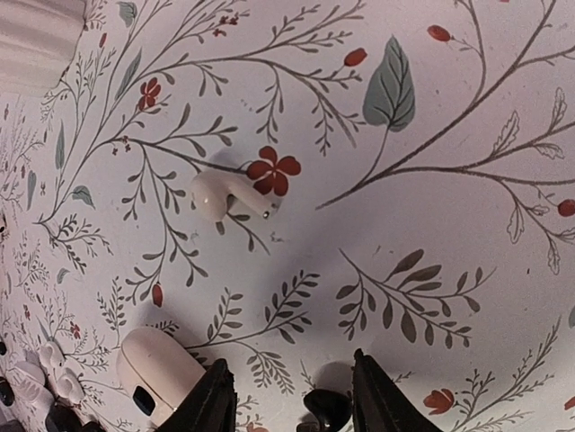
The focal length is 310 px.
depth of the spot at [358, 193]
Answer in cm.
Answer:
I'd say 9.6 centimetres.
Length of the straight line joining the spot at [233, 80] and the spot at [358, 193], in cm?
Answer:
Best guess: 6.4 centimetres.
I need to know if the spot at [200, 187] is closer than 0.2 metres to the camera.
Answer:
yes
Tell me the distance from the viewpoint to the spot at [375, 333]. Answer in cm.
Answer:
Approximately 9.6 centimetres.
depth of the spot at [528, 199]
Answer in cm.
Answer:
Its depth is about 7.6 centimetres.
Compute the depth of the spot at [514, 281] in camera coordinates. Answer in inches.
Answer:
3.1 inches from the camera.
